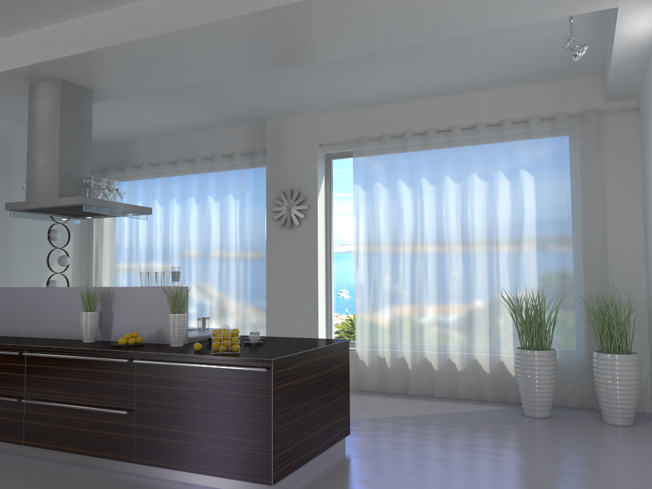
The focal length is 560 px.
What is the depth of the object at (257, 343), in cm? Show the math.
Edges: (242, 337), (265, 337)
Physical size ≈ 18.0 cm
Size in the image = 265 - 242 = 23 px
Distance from the camera = focal length * physical size / size in the image = 560 * 18.0 / 23 = 438.3 cm
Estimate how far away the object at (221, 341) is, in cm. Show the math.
Edges: (207, 341), (239, 341)
Physical size ≈ 25.9 cm
Size in the image = 239 - 207 = 32 px
Distance from the camera = focal length * physical size / size in the image = 560 * 25.9 / 32 = 453.2 cm
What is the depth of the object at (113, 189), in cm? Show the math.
Edges: (114, 180), (109, 199)
Physical size ≈ 19.4 cm
Size in the image = sqrt((114 - 109)^2 + (199 - 180)^2) = 20 px
Distance from the camera = focal length * physical size / size in the image = 560 * 19.4 / 20 = 543.2 cm
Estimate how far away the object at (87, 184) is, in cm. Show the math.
Edges: (87, 176), (87, 197)
Physical size ≈ 19.7 cm
Size in the image = 197 - 176 = 21 px
Distance from the camera = focal length * physical size / size in the image = 560 * 19.7 / 21 = 525.3 cm
